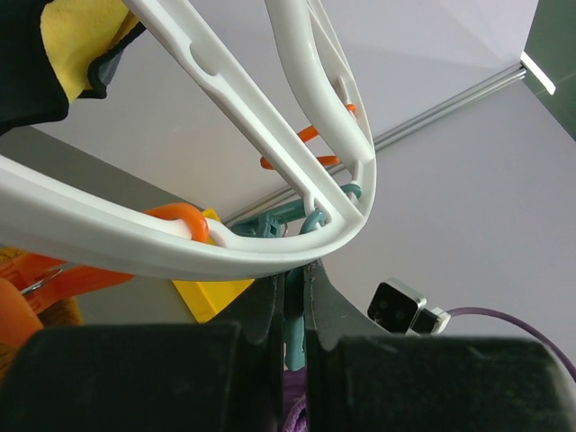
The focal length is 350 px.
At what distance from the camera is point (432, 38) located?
728 mm

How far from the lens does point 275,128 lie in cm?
13.0

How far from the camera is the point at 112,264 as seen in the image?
73mm

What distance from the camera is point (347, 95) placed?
179mm

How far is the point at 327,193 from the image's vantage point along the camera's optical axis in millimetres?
146

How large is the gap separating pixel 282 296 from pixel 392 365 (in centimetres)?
6.8

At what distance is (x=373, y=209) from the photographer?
0.970 m

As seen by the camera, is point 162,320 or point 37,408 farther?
point 162,320

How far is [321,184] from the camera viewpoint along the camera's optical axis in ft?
0.472

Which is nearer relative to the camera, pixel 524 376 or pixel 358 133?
pixel 524 376

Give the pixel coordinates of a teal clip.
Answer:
(295, 310)

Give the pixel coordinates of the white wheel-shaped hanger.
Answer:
(136, 238)

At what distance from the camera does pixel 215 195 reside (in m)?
0.988

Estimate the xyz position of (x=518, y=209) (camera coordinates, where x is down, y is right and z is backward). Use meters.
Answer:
(-0.018, 0.545, -0.839)

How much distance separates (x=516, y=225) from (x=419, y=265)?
242mm

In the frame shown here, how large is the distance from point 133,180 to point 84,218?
789 mm

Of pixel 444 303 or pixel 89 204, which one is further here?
pixel 444 303

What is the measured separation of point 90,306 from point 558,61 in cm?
259.4

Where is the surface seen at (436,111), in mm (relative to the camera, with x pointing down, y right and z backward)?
(-286, 390, -950)
